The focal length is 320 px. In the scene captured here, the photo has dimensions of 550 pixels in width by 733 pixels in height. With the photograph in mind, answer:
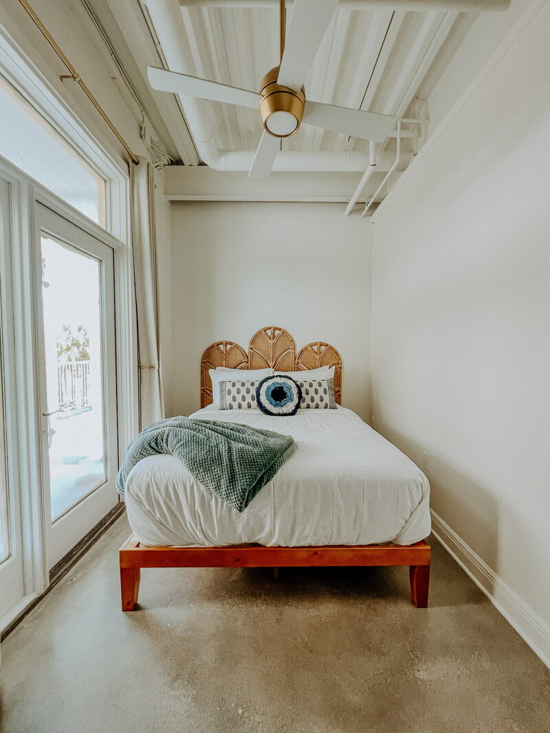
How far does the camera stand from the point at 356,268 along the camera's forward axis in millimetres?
3475

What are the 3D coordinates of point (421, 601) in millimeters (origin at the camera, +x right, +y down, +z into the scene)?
(683, 1099, 1509)

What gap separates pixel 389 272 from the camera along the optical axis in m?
2.98

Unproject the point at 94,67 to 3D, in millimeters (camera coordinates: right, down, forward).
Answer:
(-1096, -1816, 1959)

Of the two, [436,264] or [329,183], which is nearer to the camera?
[436,264]

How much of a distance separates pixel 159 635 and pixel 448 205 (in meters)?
2.71

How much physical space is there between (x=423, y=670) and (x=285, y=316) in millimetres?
2853

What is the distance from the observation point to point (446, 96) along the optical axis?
2.12 metres

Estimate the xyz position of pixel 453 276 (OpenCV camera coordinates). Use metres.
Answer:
(1.07, -0.54, 1.94)

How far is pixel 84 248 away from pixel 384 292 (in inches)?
98.7

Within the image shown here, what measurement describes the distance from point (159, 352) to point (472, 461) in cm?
235

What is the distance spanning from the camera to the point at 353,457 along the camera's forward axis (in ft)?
5.34

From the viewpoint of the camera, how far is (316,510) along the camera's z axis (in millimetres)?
1472

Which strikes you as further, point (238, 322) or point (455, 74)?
point (238, 322)

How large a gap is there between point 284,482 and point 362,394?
2.27 meters

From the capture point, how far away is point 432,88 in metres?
2.28

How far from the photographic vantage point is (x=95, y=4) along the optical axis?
176 cm

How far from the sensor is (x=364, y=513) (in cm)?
148

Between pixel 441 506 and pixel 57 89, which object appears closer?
pixel 57 89

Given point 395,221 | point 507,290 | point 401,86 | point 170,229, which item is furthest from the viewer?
point 170,229

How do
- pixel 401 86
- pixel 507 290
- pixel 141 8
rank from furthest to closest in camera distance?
1. pixel 401 86
2. pixel 141 8
3. pixel 507 290

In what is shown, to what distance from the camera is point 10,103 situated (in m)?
1.59

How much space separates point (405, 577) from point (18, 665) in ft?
5.73
